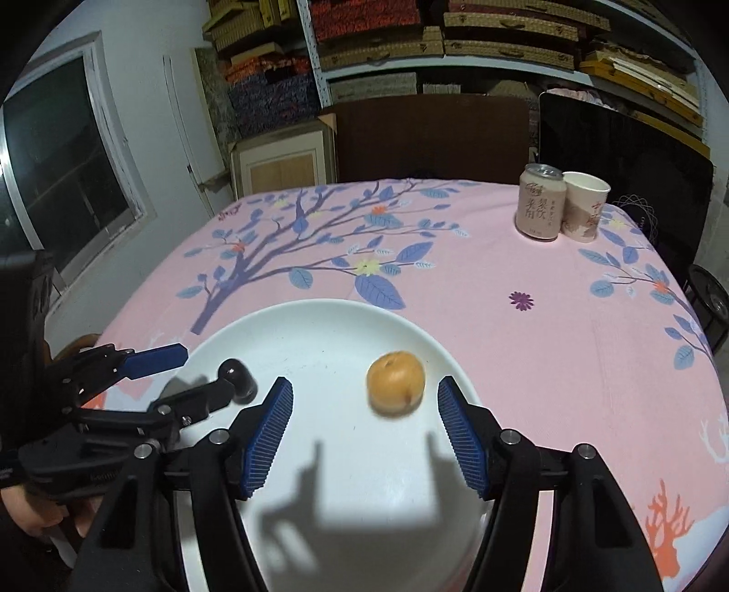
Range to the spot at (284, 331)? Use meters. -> It's about 0.237 m away.
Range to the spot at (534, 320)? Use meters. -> It's about 0.228 m away.
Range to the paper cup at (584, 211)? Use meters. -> It's about 0.264 m away.
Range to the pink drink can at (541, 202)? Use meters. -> It's about 0.275 m away.
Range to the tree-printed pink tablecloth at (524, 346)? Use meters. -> It's about 0.211 m away.
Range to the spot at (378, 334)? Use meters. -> It's about 0.213 m away.
